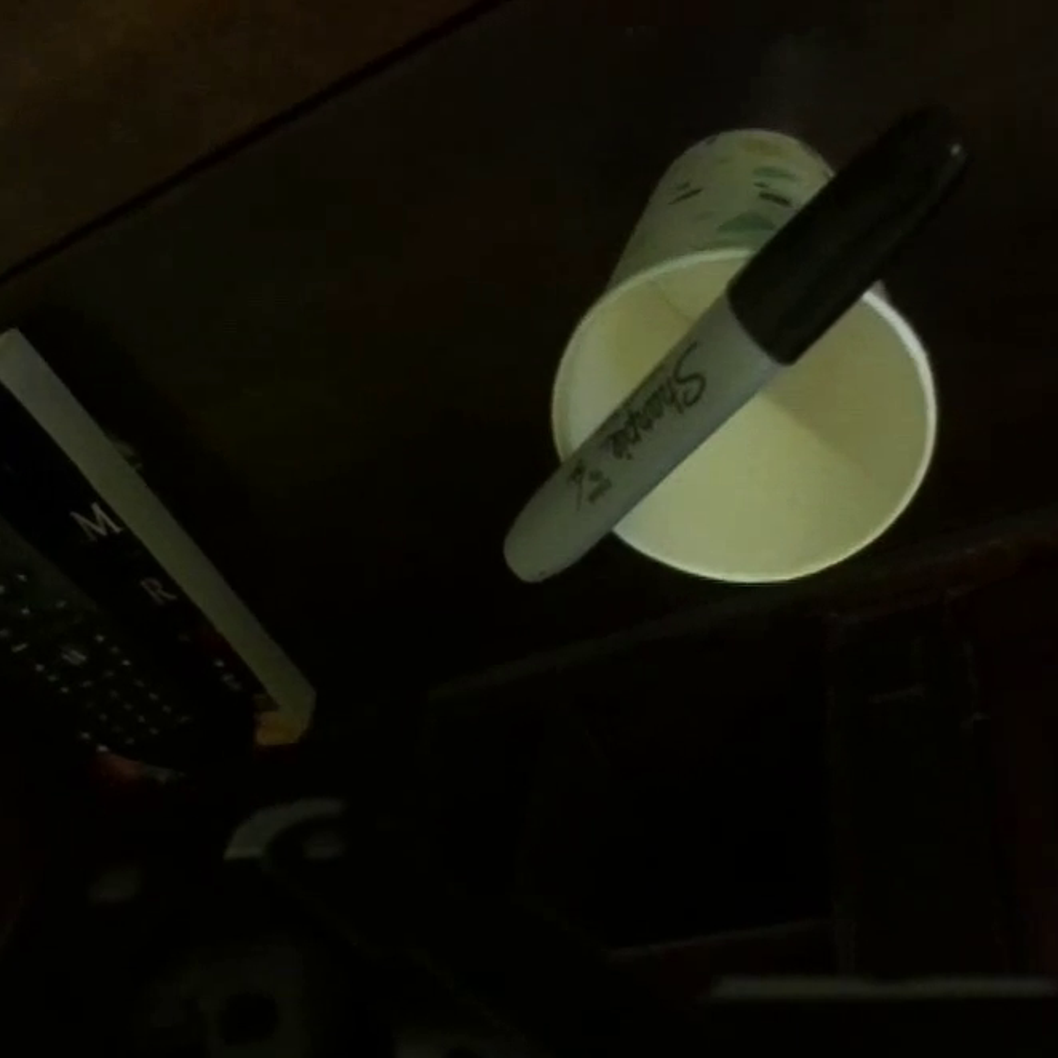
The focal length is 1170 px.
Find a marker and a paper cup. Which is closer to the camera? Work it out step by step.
Marker: pixel (811, 274), depth: about 22.2 cm
Paper cup: pixel (796, 481), depth: about 28.9 cm
Depths: 22.2 < 28.9
Answer: marker
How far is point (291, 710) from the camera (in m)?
0.478
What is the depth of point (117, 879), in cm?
10.6
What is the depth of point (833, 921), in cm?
34.2
